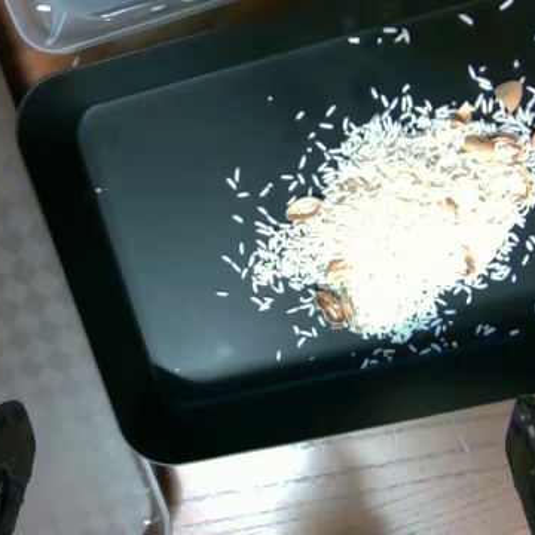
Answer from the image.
The fingertips will meet the black tray at (x=143, y=125) after a gripper-frame move of 5.8 cm left, 3.5 cm up and 17.1 cm forward.
